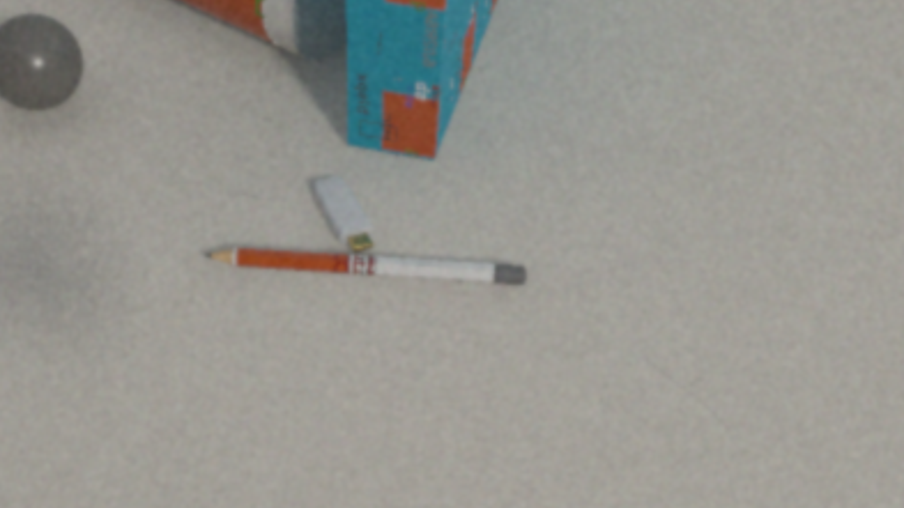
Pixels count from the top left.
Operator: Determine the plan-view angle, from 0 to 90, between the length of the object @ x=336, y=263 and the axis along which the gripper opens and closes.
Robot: 5°
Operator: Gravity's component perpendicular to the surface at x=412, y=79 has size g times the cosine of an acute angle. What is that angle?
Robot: 90°
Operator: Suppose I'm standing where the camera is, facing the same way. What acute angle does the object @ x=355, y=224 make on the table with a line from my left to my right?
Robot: 66°
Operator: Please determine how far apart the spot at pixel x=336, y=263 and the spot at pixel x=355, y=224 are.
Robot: 2.2 cm
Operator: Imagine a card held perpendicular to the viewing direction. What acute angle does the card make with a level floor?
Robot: 47°
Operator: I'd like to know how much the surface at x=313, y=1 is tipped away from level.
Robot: 90°
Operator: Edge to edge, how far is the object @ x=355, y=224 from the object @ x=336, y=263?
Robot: 0.5 cm
